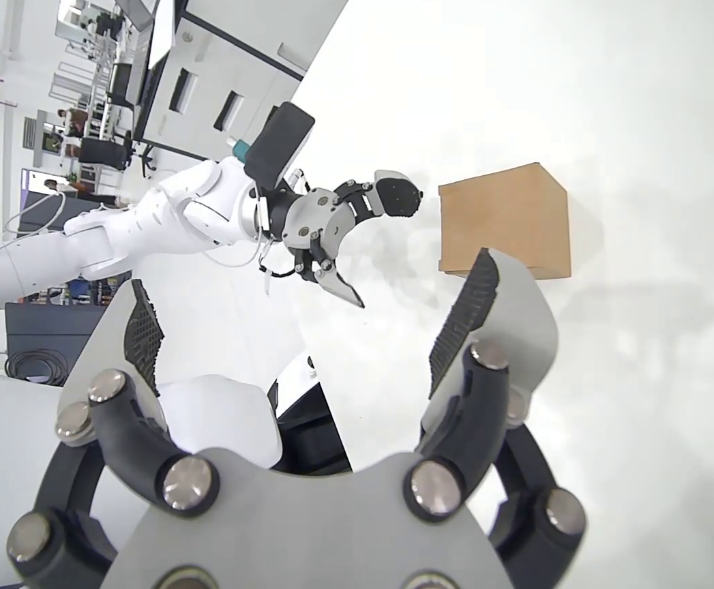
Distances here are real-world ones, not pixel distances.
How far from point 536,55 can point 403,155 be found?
181 millimetres

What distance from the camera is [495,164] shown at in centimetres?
35.4

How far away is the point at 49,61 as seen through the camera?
3.824m

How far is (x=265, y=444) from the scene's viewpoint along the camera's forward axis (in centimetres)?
53.9

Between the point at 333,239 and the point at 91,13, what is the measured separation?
6.112 meters

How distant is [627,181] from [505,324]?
284mm

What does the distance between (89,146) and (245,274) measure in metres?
2.672

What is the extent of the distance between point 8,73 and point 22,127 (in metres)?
0.782

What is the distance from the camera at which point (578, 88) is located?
0.987 ft

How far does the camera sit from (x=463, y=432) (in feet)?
0.241

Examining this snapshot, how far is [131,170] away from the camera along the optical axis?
147.18 inches

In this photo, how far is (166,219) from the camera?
1.217 feet

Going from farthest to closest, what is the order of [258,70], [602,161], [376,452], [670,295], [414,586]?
[258,70] → [376,452] → [602,161] → [670,295] → [414,586]

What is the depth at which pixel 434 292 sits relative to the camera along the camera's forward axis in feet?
1.315

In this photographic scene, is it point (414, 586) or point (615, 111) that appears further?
point (615, 111)

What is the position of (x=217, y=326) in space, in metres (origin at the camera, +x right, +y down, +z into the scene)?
(-1.019, 0.235, 2.313)

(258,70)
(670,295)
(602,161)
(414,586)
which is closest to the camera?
(414,586)

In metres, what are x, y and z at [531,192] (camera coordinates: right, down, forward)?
(0.132, -0.077, 0.252)

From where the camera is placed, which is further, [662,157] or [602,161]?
[602,161]

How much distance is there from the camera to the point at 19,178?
14.287ft

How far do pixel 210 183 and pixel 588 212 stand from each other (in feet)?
1.252

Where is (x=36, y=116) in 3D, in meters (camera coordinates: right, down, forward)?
(-4.964, -2.731, 4.111)

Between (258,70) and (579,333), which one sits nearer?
(579,333)
